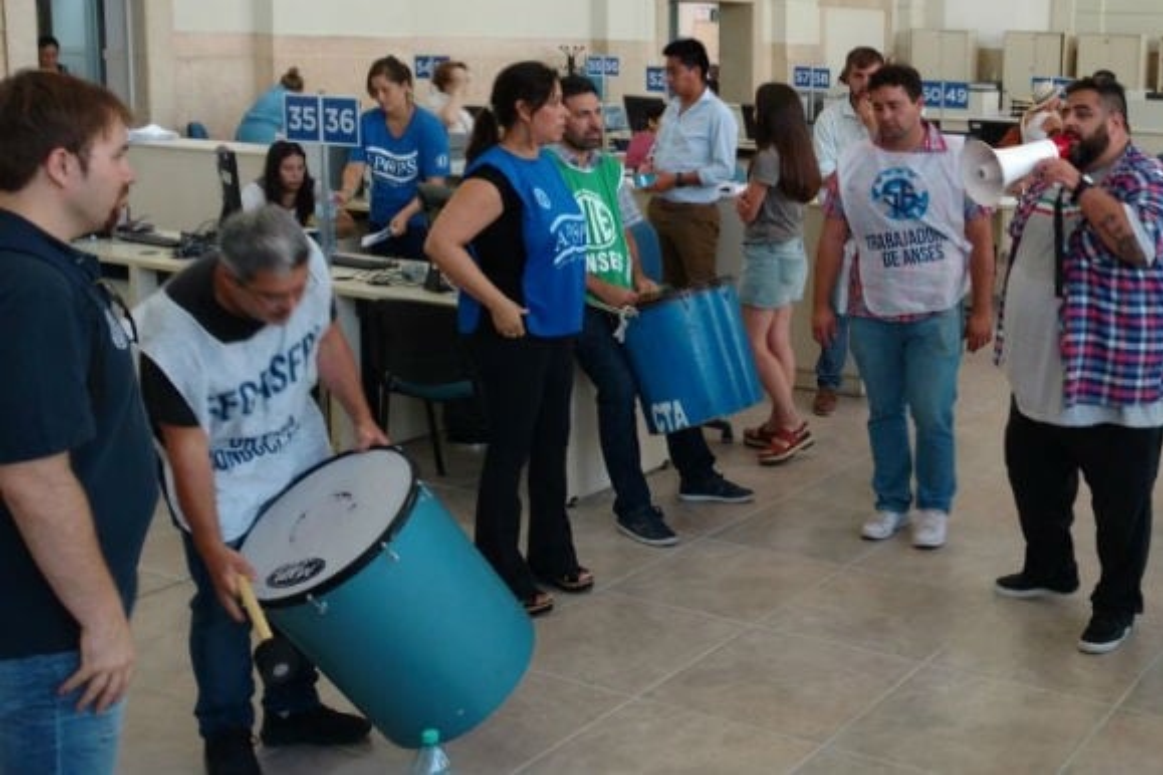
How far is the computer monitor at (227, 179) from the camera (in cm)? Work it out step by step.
Opposite edges: (225, 145), (229, 216)
Physical size ≈ 29.2 cm
Size in pixels = √((229 - 225)² + (216 - 145)²) = 71 px
Focal length ≈ 1430 px
Depth = focal length × physical size / size in pixels = 1430 × 29.2 / 71 = 588.1 cm
